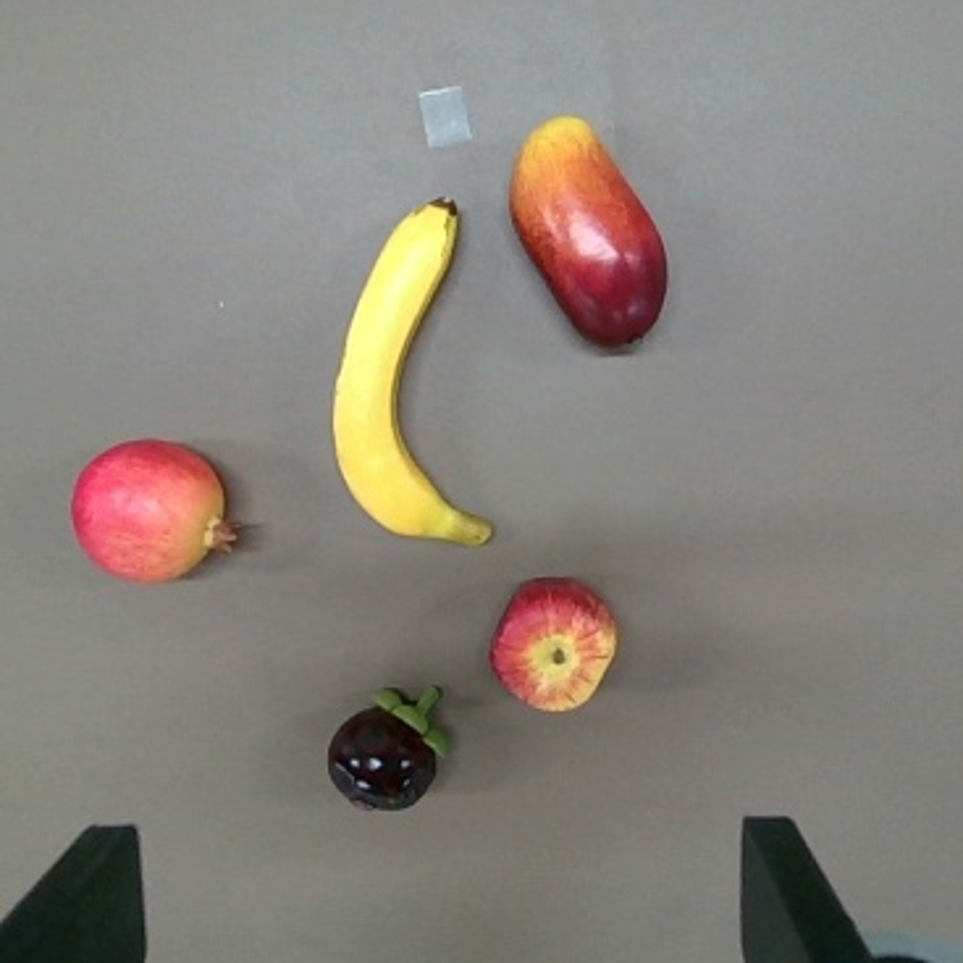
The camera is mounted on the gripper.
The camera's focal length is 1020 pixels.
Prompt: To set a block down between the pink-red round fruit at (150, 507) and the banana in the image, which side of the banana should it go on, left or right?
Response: left

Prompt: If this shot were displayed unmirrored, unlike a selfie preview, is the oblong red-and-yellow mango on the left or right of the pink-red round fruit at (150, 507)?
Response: right

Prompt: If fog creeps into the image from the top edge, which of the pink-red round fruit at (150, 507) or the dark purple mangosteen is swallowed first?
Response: the pink-red round fruit

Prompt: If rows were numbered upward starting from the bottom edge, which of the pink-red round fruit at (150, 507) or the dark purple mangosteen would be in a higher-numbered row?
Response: the pink-red round fruit

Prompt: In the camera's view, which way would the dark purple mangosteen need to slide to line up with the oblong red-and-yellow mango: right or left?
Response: right

